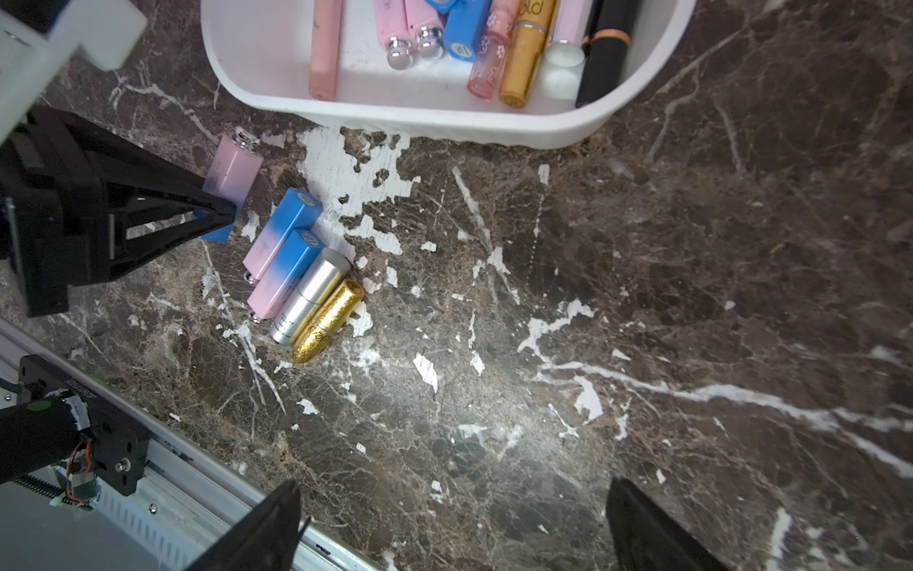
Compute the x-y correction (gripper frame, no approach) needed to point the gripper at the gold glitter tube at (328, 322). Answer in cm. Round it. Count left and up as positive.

(9, -4)

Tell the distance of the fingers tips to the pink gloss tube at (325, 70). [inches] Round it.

9

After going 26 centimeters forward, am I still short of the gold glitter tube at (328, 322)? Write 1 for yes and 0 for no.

0

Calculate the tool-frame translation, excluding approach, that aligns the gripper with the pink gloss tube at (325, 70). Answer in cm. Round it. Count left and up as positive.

(9, 11)

